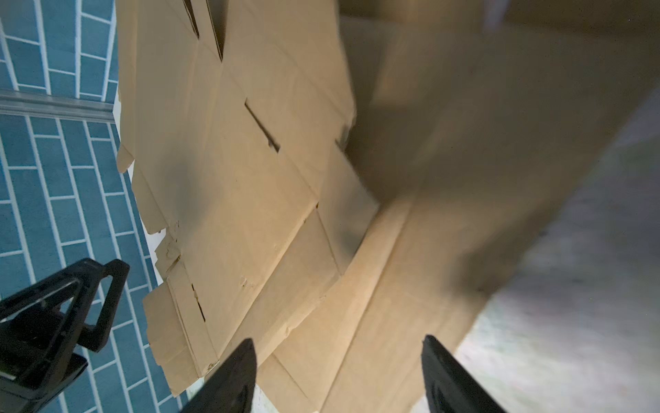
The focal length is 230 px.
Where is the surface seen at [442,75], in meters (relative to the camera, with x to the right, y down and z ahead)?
(0.048, -0.059, 0.104)

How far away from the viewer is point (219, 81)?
0.203 metres

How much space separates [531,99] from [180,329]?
446 mm

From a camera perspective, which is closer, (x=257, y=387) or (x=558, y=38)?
(x=558, y=38)

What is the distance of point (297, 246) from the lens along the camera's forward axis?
0.172 metres

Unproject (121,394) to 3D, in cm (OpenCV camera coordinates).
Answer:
(-45.9, 35.5, 49.5)

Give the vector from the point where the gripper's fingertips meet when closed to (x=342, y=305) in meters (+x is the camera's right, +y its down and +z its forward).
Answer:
(0.006, 0.008, 0.070)

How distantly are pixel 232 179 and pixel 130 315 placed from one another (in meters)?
0.548

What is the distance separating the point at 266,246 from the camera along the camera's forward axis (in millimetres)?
198

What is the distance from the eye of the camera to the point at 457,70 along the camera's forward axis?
3.95 inches

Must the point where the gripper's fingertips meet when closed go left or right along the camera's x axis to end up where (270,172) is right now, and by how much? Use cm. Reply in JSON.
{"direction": "left", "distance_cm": 4.8}

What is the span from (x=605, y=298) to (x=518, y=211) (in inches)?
1.53

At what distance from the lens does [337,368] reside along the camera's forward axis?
179 millimetres

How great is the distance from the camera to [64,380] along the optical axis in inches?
6.92

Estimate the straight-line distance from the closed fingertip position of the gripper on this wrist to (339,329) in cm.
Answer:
8.1

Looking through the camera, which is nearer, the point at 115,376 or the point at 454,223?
the point at 454,223

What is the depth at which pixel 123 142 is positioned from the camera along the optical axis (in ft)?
1.405

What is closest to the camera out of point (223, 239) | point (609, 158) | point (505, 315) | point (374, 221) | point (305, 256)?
point (609, 158)

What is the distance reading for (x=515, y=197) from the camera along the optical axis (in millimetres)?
95

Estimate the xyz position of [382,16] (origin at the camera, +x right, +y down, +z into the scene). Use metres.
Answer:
(0.023, -0.093, 0.115)

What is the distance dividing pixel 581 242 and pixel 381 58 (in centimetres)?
11.2

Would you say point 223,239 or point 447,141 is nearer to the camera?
point 447,141

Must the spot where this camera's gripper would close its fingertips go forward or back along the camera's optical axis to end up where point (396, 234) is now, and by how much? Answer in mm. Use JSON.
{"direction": "forward", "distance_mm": 35}

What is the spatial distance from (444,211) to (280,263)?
13.0 centimetres

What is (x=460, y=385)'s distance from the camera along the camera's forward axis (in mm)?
68

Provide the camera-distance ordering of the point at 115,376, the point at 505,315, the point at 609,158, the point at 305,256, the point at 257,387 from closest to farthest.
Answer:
the point at 609,158 < the point at 505,315 < the point at 305,256 < the point at 257,387 < the point at 115,376
